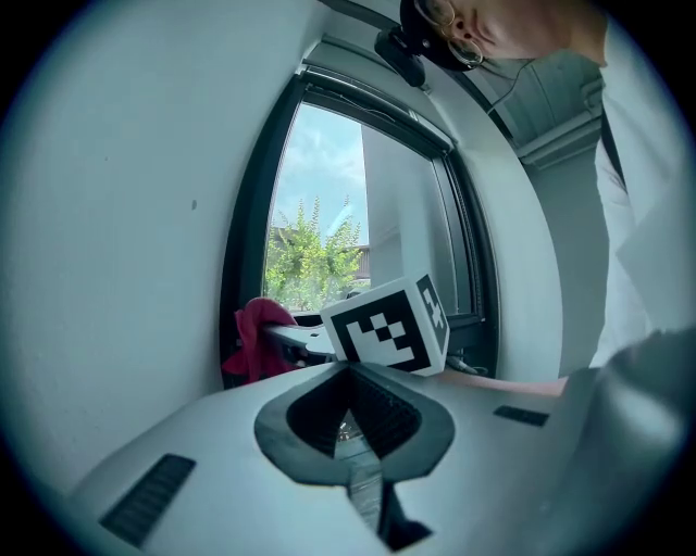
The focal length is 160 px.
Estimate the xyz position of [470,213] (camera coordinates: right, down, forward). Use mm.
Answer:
(500, -267, 535)

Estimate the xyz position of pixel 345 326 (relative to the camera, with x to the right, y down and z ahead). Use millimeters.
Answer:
(0, 30, 103)

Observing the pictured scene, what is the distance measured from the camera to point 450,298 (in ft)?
1.863

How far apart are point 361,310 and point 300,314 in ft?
0.442

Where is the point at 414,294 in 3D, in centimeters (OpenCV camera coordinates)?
(4.0, 0.9, 8.9)

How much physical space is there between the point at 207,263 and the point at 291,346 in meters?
0.115

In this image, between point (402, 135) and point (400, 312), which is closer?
point (400, 312)

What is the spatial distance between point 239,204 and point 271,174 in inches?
3.75

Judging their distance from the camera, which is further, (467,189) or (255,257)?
(467,189)

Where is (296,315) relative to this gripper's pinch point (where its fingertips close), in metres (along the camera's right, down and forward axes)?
(-0.073, -0.006, 0.098)

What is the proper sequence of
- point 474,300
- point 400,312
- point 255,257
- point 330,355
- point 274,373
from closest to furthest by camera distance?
point 400,312 < point 330,355 < point 274,373 < point 255,257 < point 474,300

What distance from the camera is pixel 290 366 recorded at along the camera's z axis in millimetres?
153

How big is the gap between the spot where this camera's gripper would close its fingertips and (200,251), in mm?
154

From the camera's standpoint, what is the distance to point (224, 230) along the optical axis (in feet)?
0.539

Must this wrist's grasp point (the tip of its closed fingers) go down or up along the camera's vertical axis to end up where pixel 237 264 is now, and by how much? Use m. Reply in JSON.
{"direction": "up", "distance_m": 0.075}

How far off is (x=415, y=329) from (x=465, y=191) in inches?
30.10

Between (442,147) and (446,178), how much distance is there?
16.5 centimetres

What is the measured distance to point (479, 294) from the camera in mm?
485

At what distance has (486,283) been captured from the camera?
0.486m

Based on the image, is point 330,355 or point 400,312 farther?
point 330,355

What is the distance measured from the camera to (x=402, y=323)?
9.1 centimetres

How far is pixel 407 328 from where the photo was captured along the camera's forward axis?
0.090 metres

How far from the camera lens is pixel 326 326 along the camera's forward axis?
107mm

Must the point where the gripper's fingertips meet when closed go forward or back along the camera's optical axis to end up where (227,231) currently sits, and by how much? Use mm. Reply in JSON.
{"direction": "forward", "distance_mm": 66}

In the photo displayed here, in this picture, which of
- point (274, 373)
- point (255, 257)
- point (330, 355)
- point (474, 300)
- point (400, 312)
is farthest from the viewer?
point (474, 300)

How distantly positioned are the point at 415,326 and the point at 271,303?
0.159 m

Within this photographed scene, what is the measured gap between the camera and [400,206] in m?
0.610
